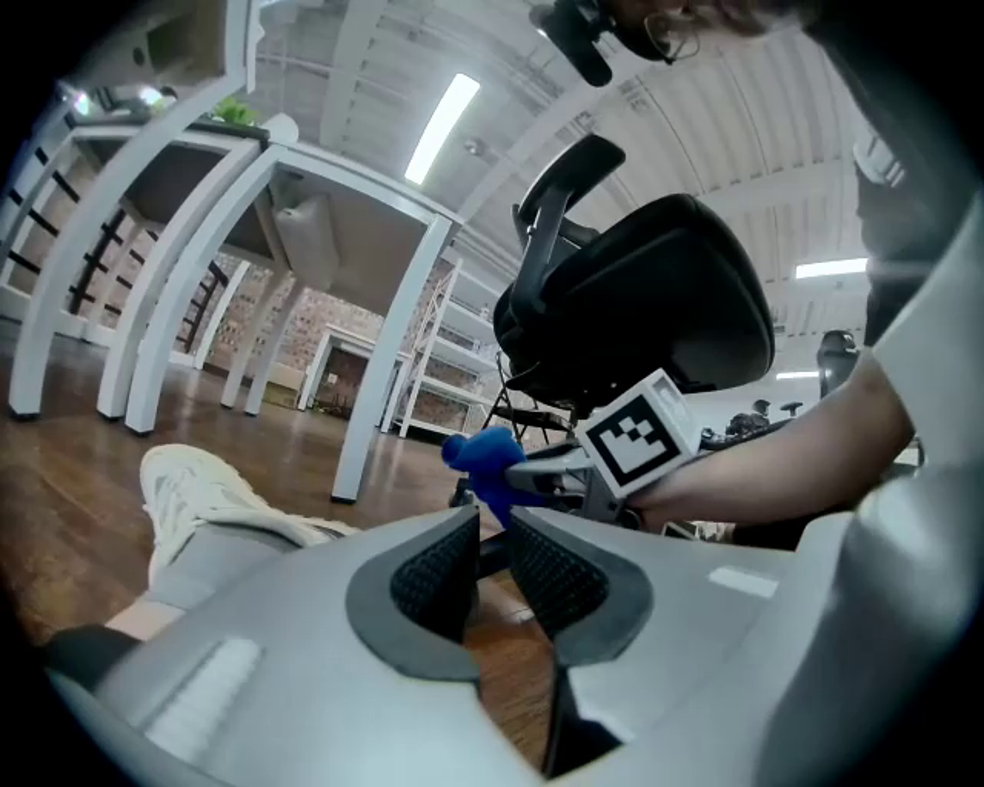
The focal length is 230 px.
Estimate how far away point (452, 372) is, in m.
3.033
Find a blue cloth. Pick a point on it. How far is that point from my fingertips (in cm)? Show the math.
Where the fingertips would meet: pixel (508, 497), depth ≈ 11.0 cm
Blue cloth: pixel (483, 455), depth ≈ 26.0 cm
Forward = object depth − fingertip depth = 26.0 − 11.0 = 15.0 cm
Right of the fingertips ≈ -1.8 cm
Down from the fingertips ≈ 2.1 cm
Straight-line distance = √(forward² + right² + down²) = √(15.0² + (-1.8)² + 2.1²) = 15.3 cm
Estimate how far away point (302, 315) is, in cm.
202.8
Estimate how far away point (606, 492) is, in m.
0.161
